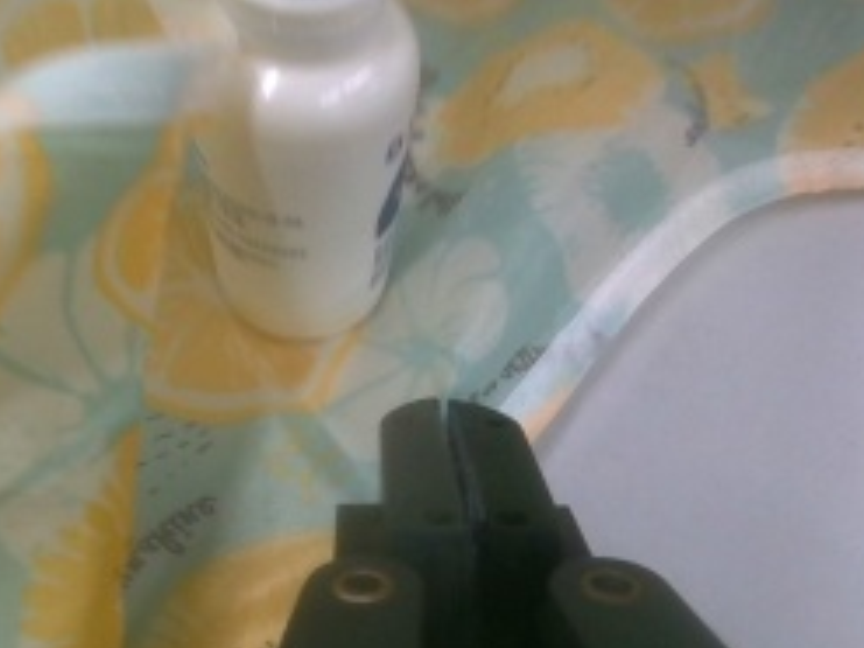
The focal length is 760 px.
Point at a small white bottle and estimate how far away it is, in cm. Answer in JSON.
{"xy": [309, 155], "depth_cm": 9.7}
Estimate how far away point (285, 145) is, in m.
0.10
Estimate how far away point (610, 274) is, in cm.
13.8
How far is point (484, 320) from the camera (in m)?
0.13
